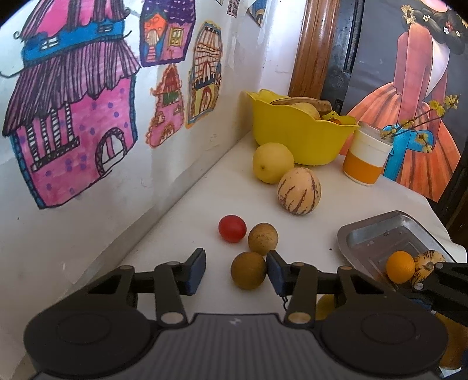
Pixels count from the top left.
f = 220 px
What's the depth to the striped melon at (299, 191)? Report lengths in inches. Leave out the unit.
9.0
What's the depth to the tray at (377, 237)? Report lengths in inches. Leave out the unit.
9.4
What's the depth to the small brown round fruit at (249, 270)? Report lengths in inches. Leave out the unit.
5.7
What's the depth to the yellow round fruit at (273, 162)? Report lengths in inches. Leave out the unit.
10.5
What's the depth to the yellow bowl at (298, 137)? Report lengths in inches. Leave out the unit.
12.2
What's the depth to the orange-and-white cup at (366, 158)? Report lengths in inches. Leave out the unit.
13.3
